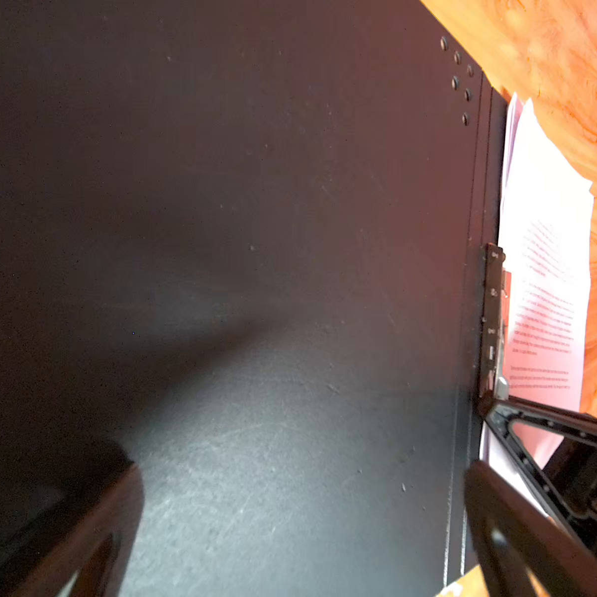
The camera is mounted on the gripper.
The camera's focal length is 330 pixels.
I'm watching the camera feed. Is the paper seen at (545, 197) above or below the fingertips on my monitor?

above

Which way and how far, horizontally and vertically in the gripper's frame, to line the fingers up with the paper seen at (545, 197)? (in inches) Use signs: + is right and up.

8.8, 0.8

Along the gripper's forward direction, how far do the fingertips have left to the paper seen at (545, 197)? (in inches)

9.3

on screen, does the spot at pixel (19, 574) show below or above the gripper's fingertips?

below

